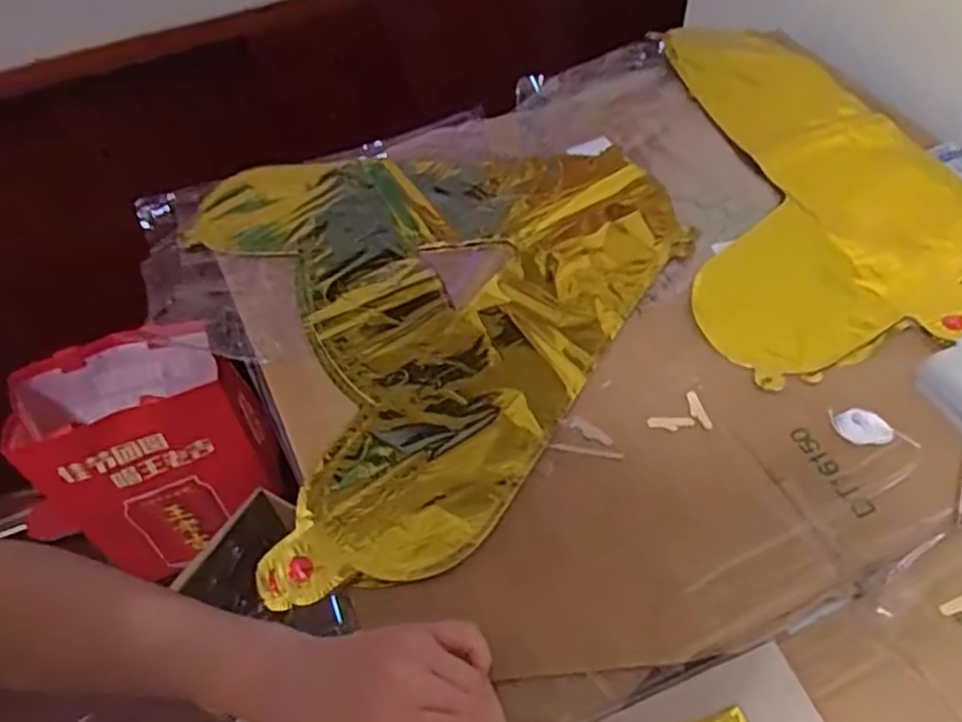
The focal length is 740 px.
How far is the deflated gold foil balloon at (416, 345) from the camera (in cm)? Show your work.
Edge pixels: (184, 244), (693, 244)
True span: about 36.0 cm
Apparent span = 693 - 184 = 509 px
Depth = focal length * true span / apparent span = 740 * 36.0 / 509 = 52.3 cm
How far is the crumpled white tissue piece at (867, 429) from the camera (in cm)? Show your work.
Edge pixels: (834, 430), (895, 430)
True span: about 3.6 cm
Apparent span = 895 - 834 = 61 px
Depth = focal length * true span / apparent span = 740 * 3.6 / 61 = 43.7 cm
